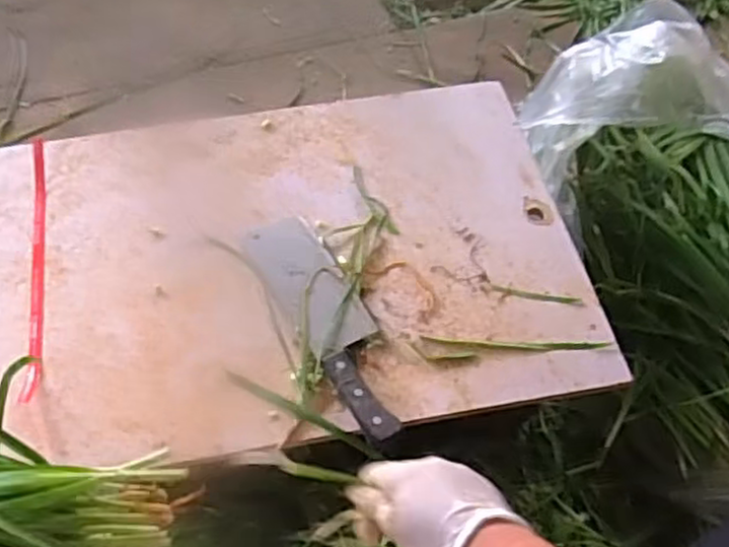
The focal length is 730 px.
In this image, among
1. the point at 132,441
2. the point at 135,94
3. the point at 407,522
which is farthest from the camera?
the point at 135,94

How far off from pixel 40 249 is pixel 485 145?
507 millimetres

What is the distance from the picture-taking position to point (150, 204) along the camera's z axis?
791mm

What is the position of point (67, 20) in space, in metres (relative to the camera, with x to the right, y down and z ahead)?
(-0.590, -0.497, 1.449)

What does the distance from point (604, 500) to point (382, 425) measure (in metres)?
0.386

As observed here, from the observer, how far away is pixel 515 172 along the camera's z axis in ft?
2.760

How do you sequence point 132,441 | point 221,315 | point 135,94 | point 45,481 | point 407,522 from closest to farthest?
point 45,481 → point 407,522 → point 132,441 → point 221,315 → point 135,94

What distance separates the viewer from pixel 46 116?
129.4cm

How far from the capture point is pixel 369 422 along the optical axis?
62.4 centimetres

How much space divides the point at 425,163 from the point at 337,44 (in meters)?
0.708

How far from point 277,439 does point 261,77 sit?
92.3 centimetres

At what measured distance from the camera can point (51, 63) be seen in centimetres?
138.4

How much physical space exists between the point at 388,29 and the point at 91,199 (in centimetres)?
88.4

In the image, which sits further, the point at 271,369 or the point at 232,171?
the point at 232,171

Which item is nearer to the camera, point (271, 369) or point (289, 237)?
point (271, 369)

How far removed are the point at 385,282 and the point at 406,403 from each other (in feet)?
0.438

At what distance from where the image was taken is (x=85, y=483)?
1.373 ft

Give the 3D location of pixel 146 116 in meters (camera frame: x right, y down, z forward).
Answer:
(-0.385, -0.274, 1.283)

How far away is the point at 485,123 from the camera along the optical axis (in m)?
0.888

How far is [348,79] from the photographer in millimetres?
1400

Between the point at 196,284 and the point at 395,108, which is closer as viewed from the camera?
the point at 196,284

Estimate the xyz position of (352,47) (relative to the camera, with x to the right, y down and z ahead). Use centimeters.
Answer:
(-2.8, -43.8, 145.5)

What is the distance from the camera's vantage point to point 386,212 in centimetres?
79.2
